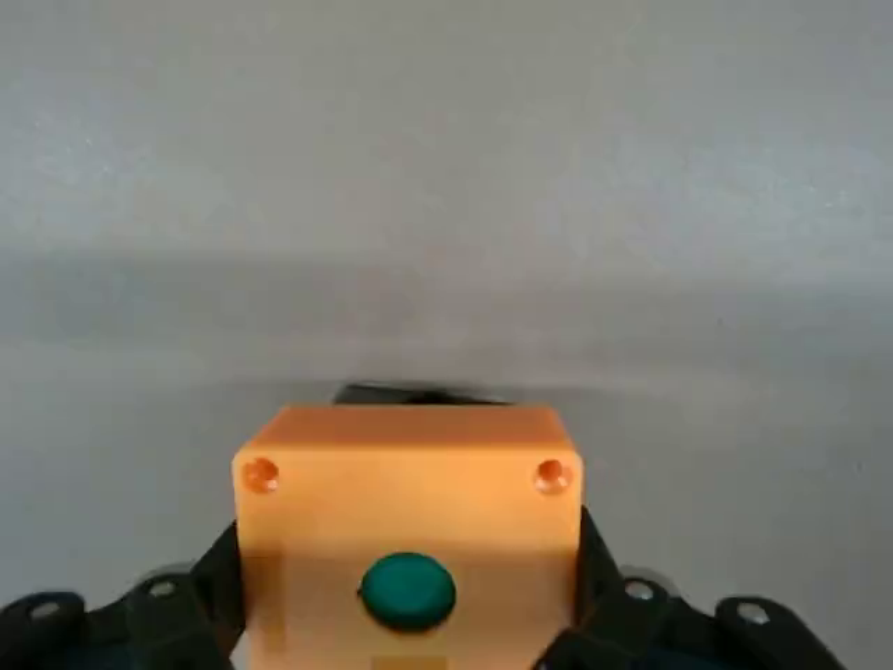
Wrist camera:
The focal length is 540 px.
Q: what's the camera-frame offset from the green button near (405, 589) to the orange button box near (408, 490) (left/right, up/down, forward/back)?
a) right by 0.1 centimetres; down by 2.3 centimetres; back by 0.4 centimetres
b) right by 0.1 centimetres; up by 2.3 centimetres; back by 0.4 centimetres
A: b
Q: Would a 1 centimetre gap between the fingers be too small for the green button?
a) No
b) Yes
A: b
